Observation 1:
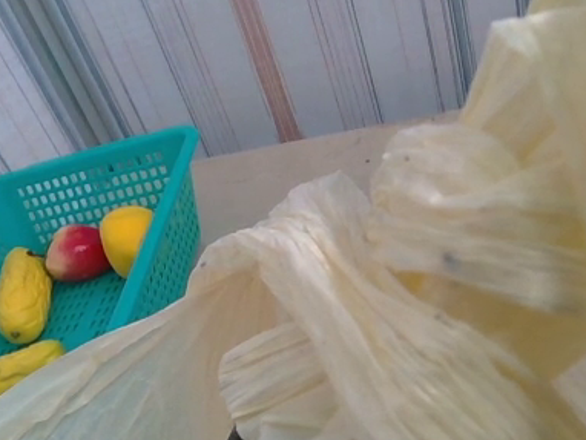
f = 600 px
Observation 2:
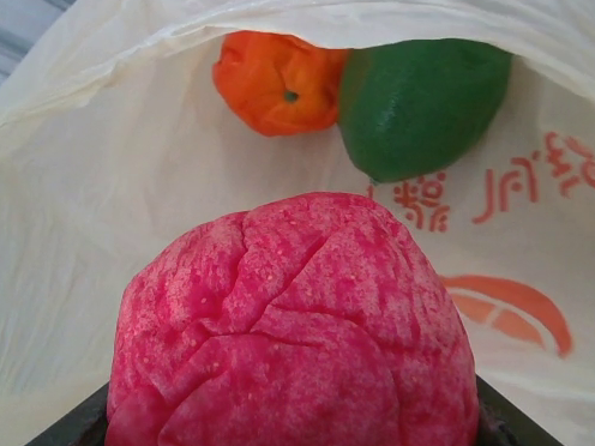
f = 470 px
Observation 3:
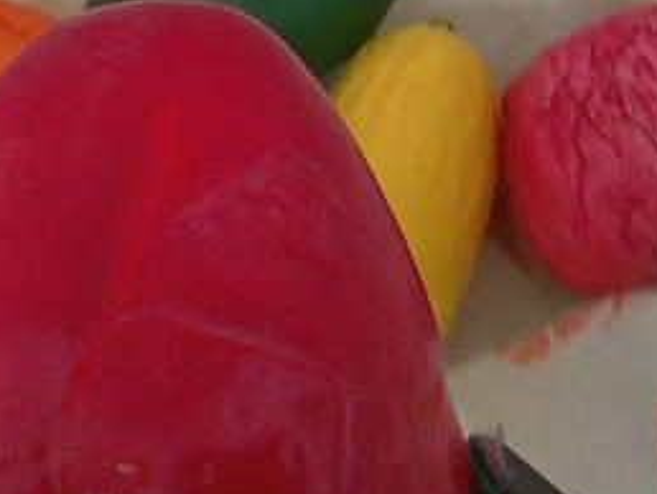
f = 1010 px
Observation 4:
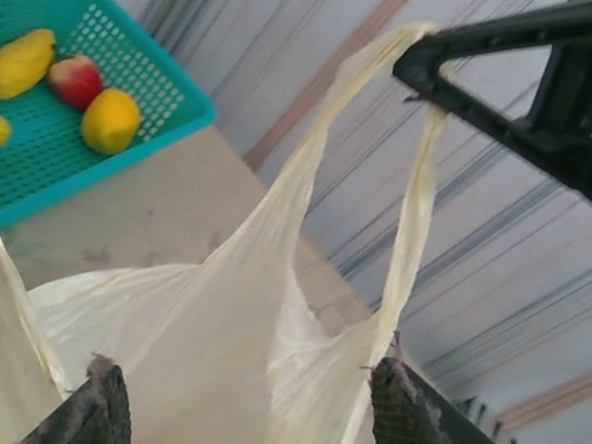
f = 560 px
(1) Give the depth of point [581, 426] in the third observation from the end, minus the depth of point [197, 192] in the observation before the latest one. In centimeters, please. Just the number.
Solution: 8.7
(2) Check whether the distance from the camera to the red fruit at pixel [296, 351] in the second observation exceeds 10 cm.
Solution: No.
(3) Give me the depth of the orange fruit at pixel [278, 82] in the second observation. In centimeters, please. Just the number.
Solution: 23.3
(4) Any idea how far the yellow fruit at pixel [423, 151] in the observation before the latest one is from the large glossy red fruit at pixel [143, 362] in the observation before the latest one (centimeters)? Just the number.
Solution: 18.2
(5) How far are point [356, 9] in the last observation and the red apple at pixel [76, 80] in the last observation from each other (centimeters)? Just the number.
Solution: 37.2
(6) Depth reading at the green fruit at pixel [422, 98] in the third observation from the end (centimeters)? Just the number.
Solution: 18.0
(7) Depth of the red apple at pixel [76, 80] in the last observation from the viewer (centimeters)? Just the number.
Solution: 62.0
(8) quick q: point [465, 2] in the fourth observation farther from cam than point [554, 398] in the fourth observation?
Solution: No.
